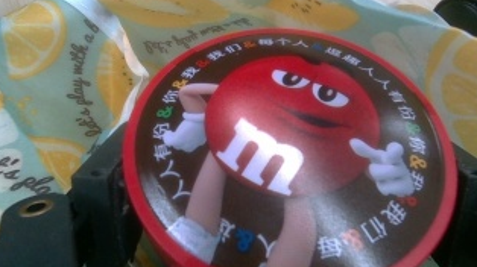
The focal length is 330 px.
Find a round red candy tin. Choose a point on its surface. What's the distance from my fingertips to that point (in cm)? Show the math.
Where the fingertips would meet: at (265, 131), depth ≈ 11.2 cm
Round red candy tin: at (290, 169), depth ≈ 6.7 cm
Forward = object depth − fingertip depth = 6.7 − 11.2 = -4.5 cm
Right of the fingertips ≈ 0.2 cm
Down from the fingertips ≈ 0.5 cm
Straight-line distance = √(forward² + right² + down²) = √((-4.5)² + 0.2² + 0.5²) = 4.5 cm
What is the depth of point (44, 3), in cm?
11.7
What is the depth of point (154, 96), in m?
0.079
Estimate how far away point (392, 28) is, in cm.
8.4
